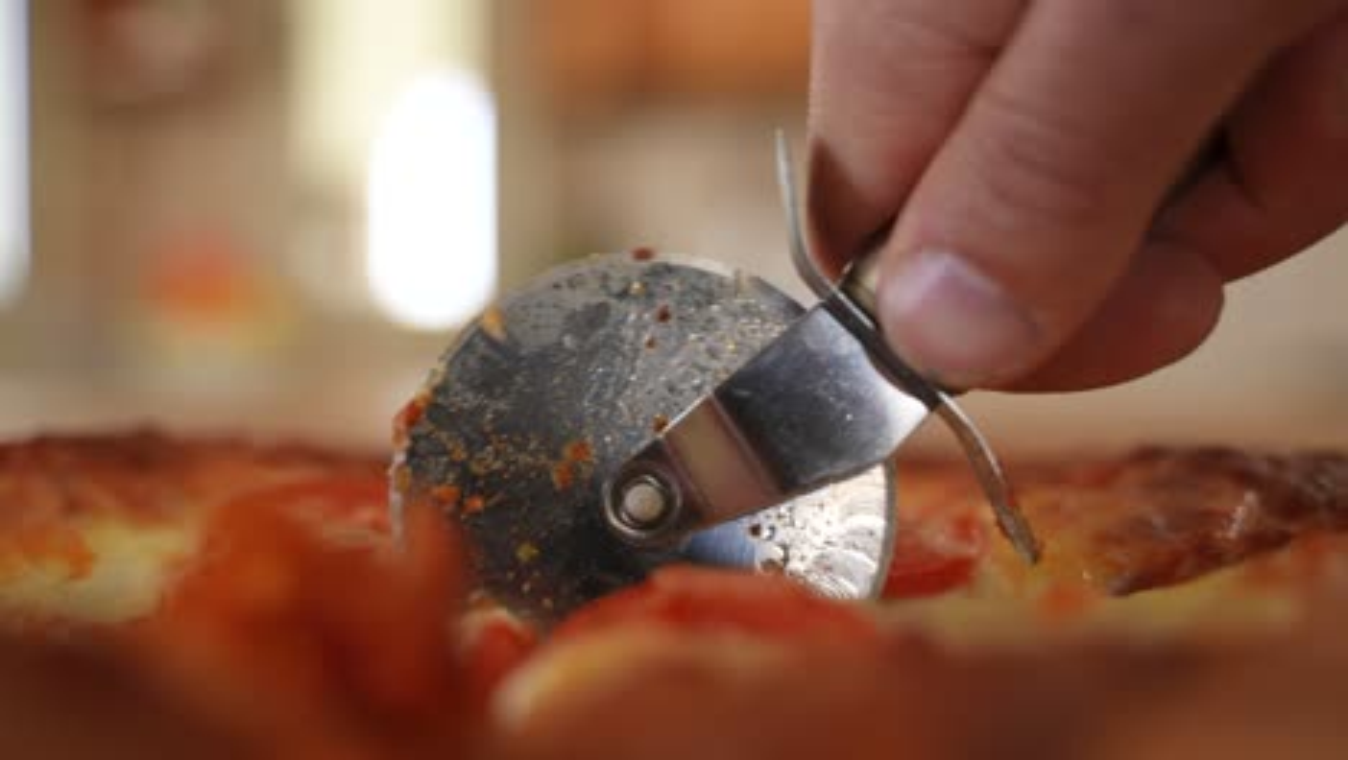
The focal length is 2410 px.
Q1. What is the longest measurement of the metal prong of cutter at [908, 378]? Tell me briefly.
A1. End to end, the metal prong of cutter at [908, 378] spans about 6.2 centimeters.

